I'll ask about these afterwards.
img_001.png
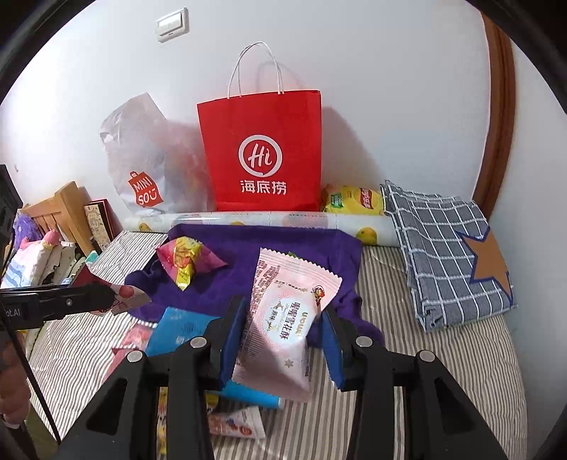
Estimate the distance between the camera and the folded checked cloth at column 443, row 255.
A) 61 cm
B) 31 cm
B) 31 cm
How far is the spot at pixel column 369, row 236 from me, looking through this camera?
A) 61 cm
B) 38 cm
B) 38 cm
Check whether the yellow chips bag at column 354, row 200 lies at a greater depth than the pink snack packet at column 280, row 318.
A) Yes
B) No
A) Yes
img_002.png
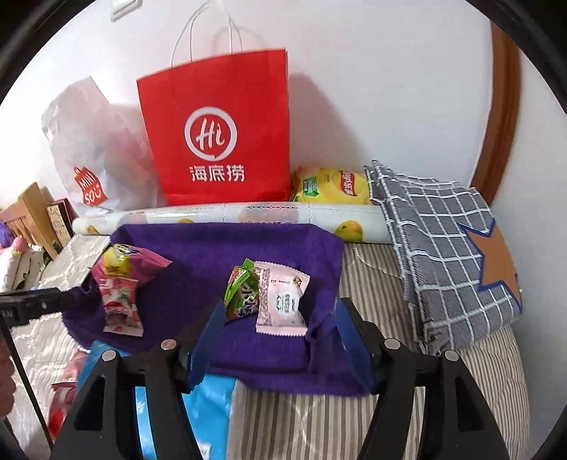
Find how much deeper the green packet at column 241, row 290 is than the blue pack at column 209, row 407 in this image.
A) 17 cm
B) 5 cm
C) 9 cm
C) 9 cm
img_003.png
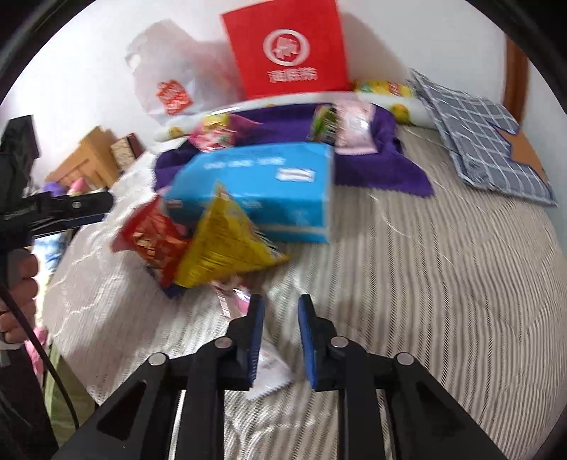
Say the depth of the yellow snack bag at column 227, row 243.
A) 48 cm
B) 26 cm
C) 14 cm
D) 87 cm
C) 14 cm
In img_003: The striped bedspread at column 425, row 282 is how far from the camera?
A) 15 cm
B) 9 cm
A) 15 cm
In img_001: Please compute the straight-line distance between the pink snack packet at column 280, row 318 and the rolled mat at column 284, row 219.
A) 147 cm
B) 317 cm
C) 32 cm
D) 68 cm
C) 32 cm
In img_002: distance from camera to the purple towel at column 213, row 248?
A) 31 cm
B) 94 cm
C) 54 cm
A) 31 cm
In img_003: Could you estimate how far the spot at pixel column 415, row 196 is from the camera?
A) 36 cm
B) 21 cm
B) 21 cm
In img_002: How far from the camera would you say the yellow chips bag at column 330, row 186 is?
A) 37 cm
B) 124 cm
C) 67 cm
A) 37 cm
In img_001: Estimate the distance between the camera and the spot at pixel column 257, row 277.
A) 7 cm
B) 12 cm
B) 12 cm
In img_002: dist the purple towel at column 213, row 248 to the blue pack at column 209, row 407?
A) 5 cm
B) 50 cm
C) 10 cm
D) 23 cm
D) 23 cm
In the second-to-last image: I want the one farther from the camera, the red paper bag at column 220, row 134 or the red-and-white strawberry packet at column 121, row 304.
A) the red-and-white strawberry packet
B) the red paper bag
B) the red paper bag
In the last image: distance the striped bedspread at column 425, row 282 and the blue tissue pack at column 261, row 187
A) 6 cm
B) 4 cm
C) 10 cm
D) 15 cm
D) 15 cm
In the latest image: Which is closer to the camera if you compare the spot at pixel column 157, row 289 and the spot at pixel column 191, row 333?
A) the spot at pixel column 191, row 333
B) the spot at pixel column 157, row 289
A) the spot at pixel column 191, row 333
